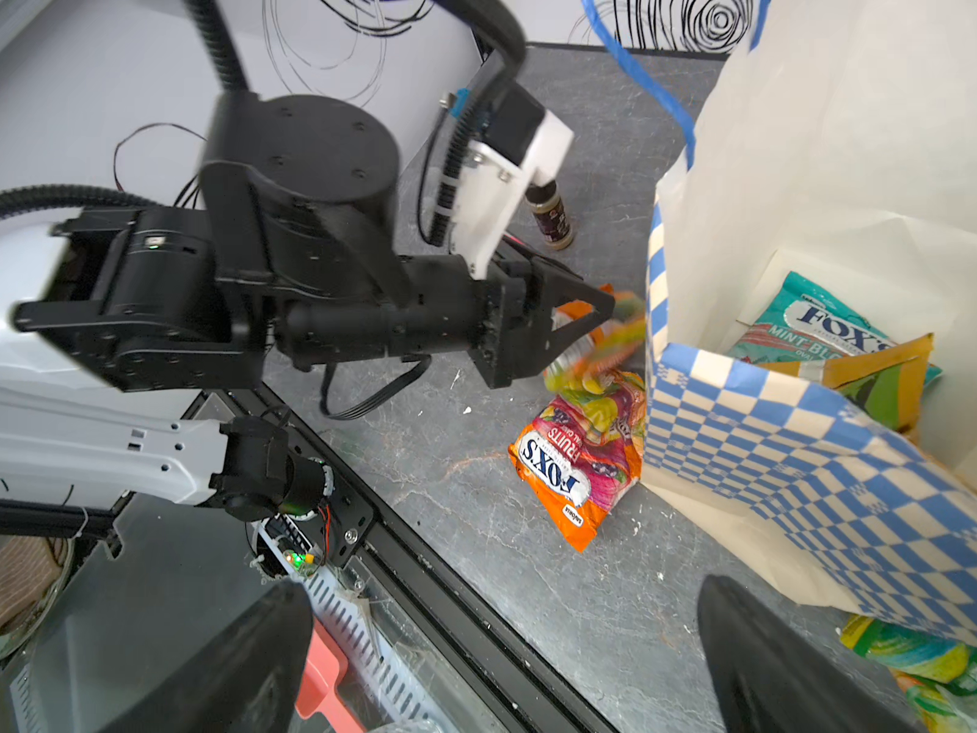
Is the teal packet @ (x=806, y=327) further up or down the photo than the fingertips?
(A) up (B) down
A
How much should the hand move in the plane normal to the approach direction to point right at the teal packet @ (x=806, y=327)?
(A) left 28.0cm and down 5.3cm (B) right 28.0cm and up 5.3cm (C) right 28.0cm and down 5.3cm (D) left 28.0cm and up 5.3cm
C
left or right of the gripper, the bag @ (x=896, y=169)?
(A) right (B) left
A
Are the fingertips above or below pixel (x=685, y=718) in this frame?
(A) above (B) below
A
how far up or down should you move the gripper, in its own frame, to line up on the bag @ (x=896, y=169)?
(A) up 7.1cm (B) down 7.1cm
A
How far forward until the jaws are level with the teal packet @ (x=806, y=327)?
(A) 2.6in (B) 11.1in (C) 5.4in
B
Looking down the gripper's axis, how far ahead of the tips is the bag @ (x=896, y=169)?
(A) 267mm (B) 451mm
A
